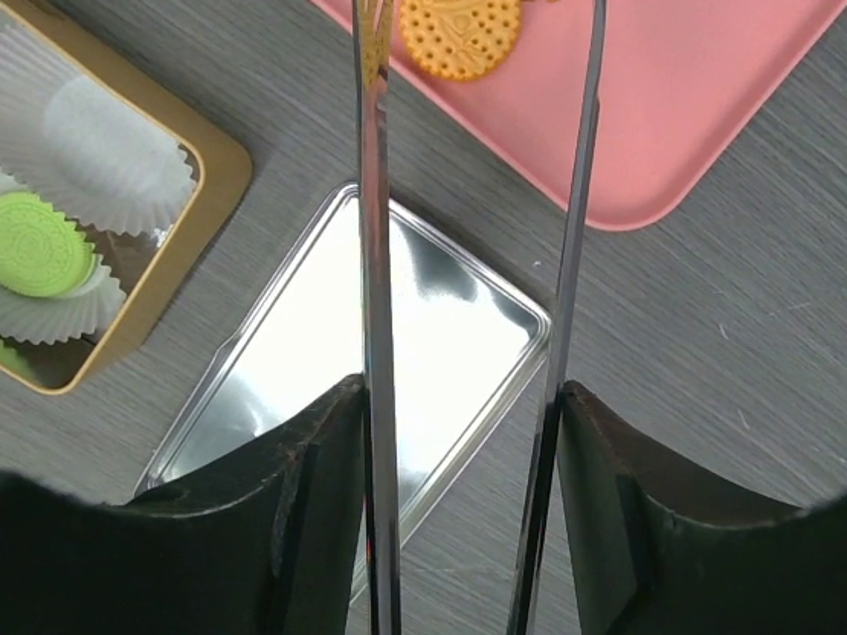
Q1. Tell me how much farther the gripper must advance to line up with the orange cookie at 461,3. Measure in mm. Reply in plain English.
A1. Close to 161 millimeters.

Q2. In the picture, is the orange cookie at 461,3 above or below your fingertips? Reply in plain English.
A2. The orange cookie at 461,3 appears above the fingertips in the picture.

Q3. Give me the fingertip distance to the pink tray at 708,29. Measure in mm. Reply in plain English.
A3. About 196 millimeters.

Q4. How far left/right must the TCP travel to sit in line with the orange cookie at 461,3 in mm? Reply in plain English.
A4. Looks like 3 millimeters left.

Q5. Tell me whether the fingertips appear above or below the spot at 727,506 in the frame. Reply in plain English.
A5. The fingertips appear above the spot at 727,506 in the frame.

